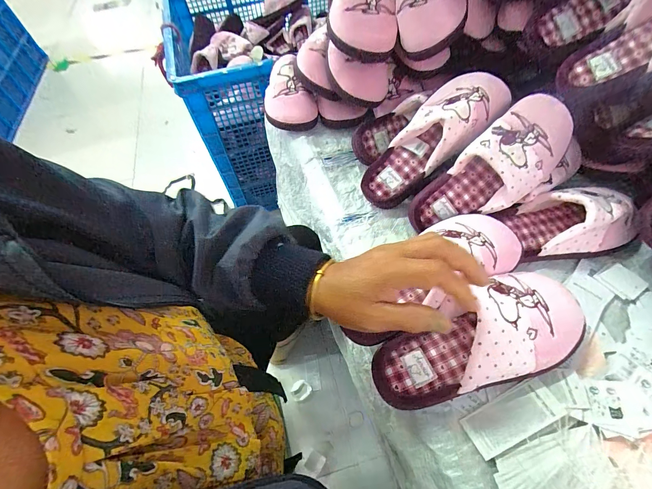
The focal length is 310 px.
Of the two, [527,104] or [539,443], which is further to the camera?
[527,104]

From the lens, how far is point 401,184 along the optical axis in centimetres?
46.2

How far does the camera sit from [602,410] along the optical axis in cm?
30.6

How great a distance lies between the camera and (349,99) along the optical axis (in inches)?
21.01

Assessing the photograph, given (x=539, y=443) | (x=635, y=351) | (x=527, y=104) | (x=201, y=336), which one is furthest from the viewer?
(x=527, y=104)

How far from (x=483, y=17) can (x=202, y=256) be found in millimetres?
535

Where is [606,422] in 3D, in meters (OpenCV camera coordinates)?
(0.274, 0.174, 0.300)

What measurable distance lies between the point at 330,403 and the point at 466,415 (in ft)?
1.812

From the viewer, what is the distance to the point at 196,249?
299mm

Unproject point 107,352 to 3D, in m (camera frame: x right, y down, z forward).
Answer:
(-0.125, 0.062, 0.176)

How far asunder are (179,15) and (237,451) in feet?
4.474

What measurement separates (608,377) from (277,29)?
137.0 centimetres

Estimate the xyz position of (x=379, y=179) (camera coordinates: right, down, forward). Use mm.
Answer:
(81, -98, 470)

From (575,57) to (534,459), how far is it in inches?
19.38

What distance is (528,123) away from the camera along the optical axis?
1.292 feet

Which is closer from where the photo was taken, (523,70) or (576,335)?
(576,335)

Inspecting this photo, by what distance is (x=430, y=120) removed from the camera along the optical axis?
1.368ft

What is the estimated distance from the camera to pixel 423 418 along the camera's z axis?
334 mm

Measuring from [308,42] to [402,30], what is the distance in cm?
18.6

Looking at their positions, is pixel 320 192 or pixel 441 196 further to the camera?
pixel 320 192

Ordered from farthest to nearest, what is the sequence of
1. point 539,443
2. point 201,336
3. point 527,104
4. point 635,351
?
point 527,104 → point 635,351 → point 539,443 → point 201,336

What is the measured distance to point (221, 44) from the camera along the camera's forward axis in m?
1.003

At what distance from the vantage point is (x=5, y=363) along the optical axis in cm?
13.6
